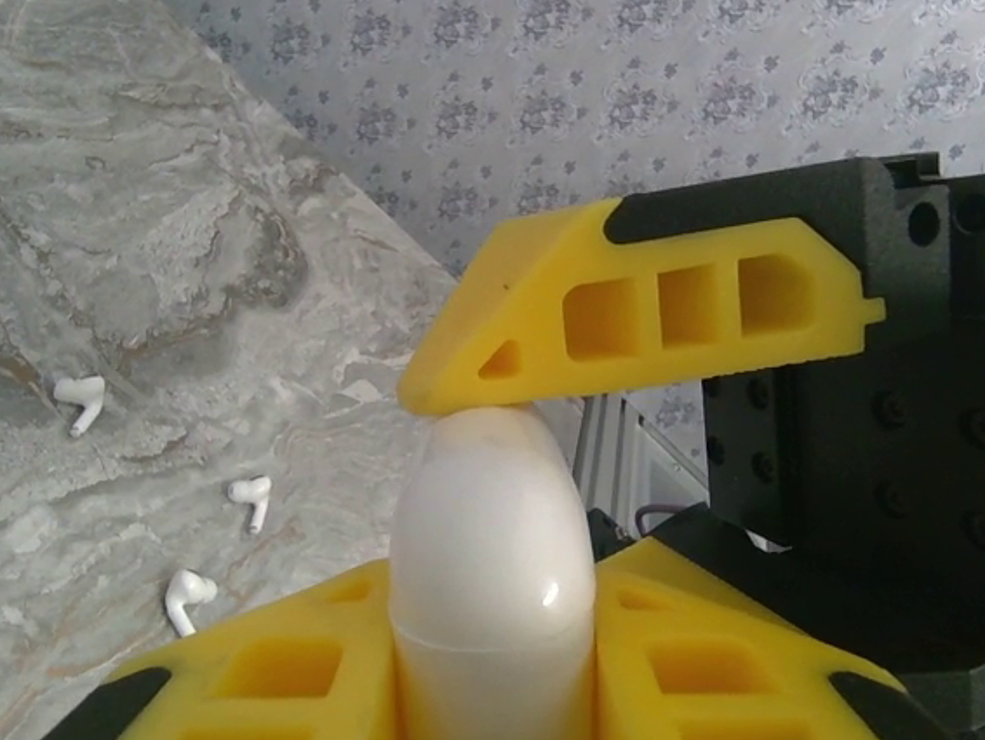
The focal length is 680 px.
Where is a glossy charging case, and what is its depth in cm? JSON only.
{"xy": [496, 580], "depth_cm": 6.5}
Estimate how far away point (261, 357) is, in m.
0.452
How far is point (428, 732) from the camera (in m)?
0.068
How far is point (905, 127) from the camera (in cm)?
61.0
